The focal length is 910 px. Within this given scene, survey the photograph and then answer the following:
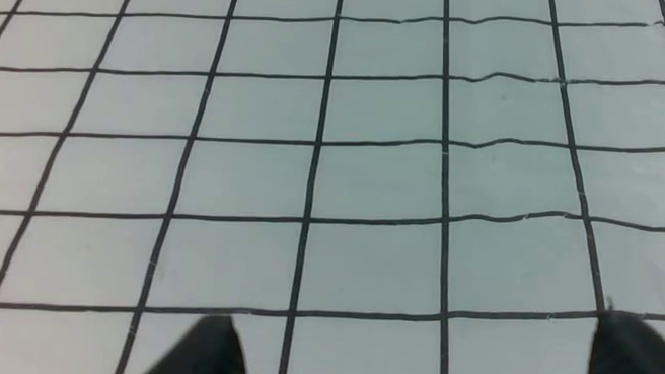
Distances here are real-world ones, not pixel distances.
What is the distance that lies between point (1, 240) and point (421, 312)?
0.142 meters

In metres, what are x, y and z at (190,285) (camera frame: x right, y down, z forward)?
(-0.045, 0.031, 0.298)

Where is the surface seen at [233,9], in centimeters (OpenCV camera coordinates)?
(-4.4, -7.9, 40.7)

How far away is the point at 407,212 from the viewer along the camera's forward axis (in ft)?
1.038

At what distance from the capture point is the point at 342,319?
28.5 centimetres

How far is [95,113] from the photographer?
361 mm

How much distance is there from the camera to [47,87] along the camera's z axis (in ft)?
1.222

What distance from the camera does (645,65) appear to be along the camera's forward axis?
36.7cm

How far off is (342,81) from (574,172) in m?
0.101

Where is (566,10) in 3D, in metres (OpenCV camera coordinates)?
(0.103, -0.078, 0.396)

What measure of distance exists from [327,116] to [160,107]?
0.066 m

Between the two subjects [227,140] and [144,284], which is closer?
[144,284]

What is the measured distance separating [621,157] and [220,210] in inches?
5.75

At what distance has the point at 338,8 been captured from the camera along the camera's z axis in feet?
1.330

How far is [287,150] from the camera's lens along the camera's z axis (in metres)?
0.341

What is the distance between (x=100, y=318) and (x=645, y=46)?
0.241 meters

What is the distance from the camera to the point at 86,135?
35.2 centimetres

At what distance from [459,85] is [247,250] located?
11.5cm

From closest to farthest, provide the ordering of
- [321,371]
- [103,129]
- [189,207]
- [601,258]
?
[321,371]
[601,258]
[189,207]
[103,129]

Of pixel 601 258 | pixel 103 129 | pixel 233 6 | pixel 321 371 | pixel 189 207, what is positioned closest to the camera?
pixel 321 371

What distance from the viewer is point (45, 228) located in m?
0.319

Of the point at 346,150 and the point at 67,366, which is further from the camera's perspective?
the point at 346,150
